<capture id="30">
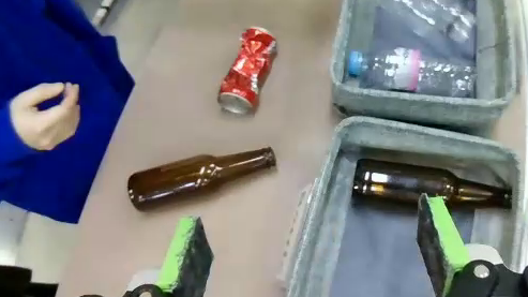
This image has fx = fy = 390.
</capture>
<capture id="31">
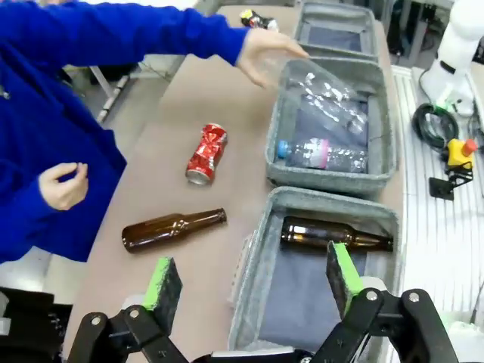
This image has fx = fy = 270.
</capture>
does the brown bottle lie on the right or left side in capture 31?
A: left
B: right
A
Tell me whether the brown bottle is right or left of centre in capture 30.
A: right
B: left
B
